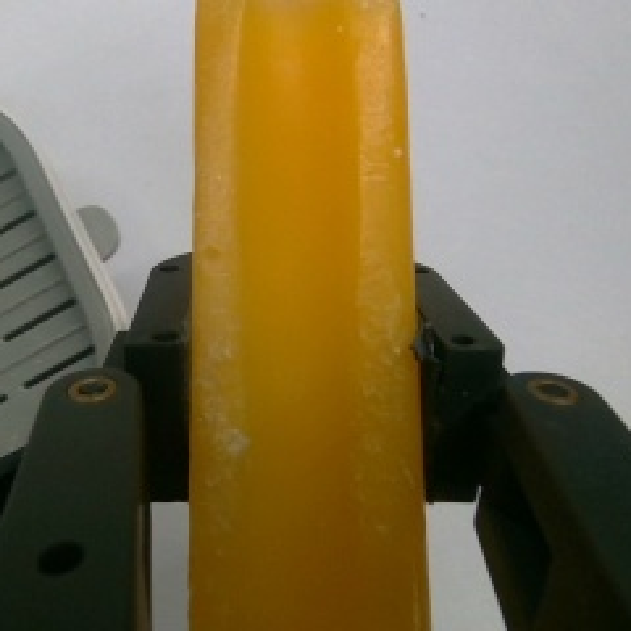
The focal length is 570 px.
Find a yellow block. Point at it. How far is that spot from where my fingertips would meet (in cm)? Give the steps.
Where the fingertips would meet: pixel (277, 291), depth: about 10.8 cm
Yellow block: pixel (308, 532), depth: about 7.6 cm
Ahead = object depth - fingertip depth = 7.6 - 10.8 = -3.2 cm
Right of the fingertips: about 0.3 cm
Down from the fingertips: about 3.4 cm
Total distance = sqrt(ahead^2 + right^2 + down^2) = sqrt((-3.2)^2 + 0.3^2 + 3.4^2) = 4.7 cm
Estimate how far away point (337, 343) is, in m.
0.081
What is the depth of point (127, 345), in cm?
8.1
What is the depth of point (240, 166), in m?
0.085
